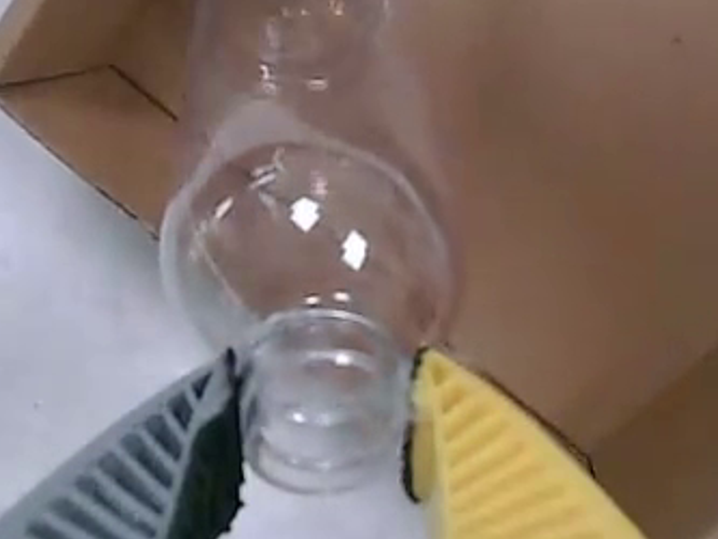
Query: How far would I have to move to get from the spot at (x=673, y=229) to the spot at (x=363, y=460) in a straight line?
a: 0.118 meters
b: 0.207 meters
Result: a: 0.118 meters
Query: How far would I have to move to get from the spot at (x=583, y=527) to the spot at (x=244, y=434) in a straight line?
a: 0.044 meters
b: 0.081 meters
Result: a: 0.044 meters
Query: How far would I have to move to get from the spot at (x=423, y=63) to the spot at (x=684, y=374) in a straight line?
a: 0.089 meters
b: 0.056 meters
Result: a: 0.089 meters
